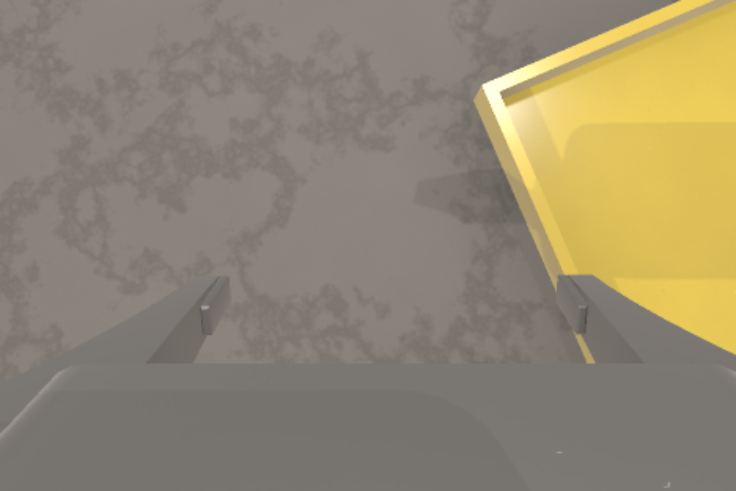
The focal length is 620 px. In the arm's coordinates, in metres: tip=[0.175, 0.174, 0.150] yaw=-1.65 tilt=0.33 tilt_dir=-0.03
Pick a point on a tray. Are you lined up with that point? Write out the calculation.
Tray: at (725, 164)
Spot straight below the gripper: (395, 266)
Gap right in the picture ≈ 0.128 m
Gap up in the picture ≈ 0.040 m
Picture right, in the arm's axes = (cos(yaw), sin(yaw)) = (cos(-1.65), sin(-1.65)) = (-0.079, -0.997)
Picture up, in the arm's axes = (-sin(yaw), cos(yaw)) = (0.997, -0.079)
Move = gap right × picture right + gap up × picture up = 0.128 × (-0.079, -0.997) + 0.040 × (0.997, -0.079) = (0.030, -0.131) m
New position = tip + move = (0.175, 0.174) + (0.030, -0.131) = (0.205, 0.043) m
Distance to move = √(0.030² + (-0.131)²) = 0.134 m
Lined up (within 0.02 m)? 0.134 ≥ 0.02, so no
